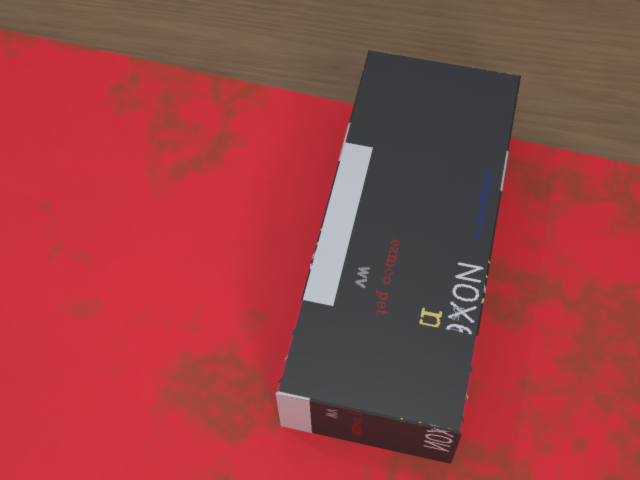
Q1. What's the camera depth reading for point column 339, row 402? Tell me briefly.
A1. Estimated at 337 millimetres.

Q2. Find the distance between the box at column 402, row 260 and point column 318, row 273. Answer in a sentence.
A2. It's about 33 millimetres.

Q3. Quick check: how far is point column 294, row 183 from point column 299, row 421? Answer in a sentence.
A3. It's about 117 millimetres.

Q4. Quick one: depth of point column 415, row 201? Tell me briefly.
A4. Roughly 378 millimetres.

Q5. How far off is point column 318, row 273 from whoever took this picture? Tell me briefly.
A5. About 363 millimetres.

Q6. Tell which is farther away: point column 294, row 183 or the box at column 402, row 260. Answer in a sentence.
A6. Point column 294, row 183 is farther.

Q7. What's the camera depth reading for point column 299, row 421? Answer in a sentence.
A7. I'd say 361 millimetres.

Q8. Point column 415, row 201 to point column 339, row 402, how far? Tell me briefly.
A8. Straight line: 90 millimetres.

